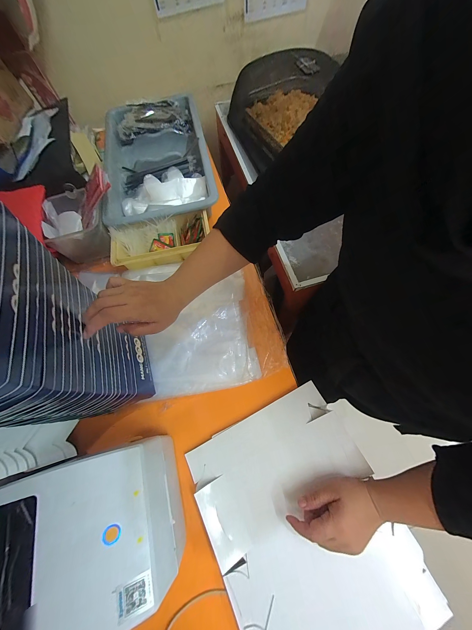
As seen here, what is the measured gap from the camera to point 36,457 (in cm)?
30.5

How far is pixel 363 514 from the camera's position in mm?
309

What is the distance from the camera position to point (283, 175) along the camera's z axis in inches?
12.62

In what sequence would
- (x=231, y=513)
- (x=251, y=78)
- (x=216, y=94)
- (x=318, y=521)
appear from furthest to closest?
(x=216, y=94), (x=251, y=78), (x=231, y=513), (x=318, y=521)

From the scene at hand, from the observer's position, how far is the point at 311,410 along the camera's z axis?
1.339 feet

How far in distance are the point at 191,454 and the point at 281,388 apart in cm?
20.7

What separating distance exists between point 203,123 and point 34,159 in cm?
66.0

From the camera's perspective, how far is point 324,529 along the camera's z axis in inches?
11.84

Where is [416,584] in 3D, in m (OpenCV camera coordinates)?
(0.277, 0.411, 0.334)

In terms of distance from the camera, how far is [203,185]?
553 mm

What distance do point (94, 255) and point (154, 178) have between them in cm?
25.1

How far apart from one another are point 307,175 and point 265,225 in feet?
0.31

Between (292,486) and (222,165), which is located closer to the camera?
(292,486)

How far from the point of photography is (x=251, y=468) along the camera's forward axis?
0.39 m

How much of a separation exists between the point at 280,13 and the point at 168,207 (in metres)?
0.82

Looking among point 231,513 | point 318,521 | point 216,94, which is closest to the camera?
point 318,521

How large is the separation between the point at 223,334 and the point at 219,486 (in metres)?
0.27

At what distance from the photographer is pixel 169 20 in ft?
2.17

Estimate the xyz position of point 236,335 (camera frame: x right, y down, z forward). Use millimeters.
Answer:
(2, 44, 463)

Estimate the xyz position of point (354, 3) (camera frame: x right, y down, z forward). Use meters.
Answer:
(0.387, -1.018, 0.713)

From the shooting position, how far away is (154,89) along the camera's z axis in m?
0.84

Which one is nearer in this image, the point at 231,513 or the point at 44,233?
the point at 231,513

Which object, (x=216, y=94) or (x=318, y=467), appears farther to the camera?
(x=216, y=94)
